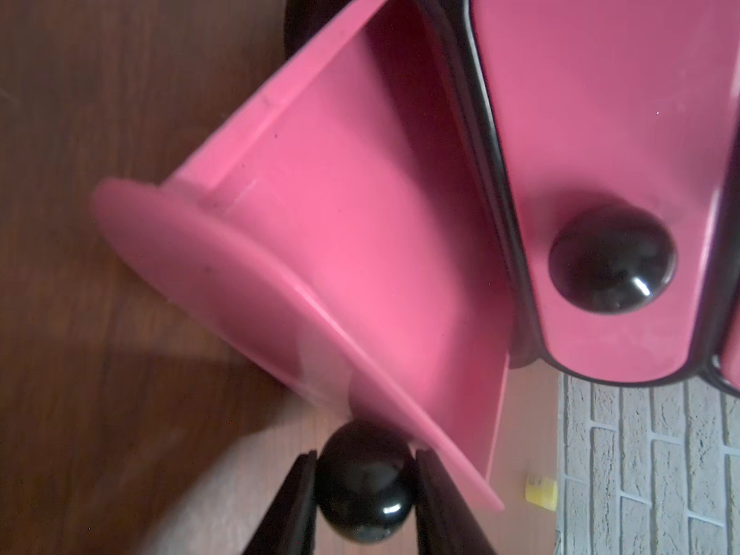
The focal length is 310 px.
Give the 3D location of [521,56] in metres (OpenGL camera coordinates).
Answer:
(0.035, 0.048, -0.073)

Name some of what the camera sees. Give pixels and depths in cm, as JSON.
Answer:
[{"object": "bottom drawer", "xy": [339, 230], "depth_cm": 9.3}, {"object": "bottom knob", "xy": [364, 490], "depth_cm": 7.4}]

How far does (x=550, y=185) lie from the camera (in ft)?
0.30

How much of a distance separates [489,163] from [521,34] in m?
0.03

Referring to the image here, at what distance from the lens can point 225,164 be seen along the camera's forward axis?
0.06 metres

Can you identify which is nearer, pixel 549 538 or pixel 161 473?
pixel 161 473

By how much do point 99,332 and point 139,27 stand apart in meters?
0.07

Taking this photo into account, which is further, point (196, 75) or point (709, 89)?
point (196, 75)

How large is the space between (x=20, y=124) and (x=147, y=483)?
7.9 cm

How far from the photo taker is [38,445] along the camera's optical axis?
2.46 inches

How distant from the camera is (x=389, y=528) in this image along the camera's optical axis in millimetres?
74

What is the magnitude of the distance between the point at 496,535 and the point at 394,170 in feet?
1.11

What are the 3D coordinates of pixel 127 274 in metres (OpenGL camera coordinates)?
(-0.058, 0.001, -0.075)

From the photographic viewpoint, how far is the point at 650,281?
83mm

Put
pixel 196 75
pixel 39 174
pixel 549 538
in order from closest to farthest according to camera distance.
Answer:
pixel 39 174, pixel 196 75, pixel 549 538

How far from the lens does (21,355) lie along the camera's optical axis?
6.1 cm

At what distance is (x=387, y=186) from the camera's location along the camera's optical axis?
4.12 inches

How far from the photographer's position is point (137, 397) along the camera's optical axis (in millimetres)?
75
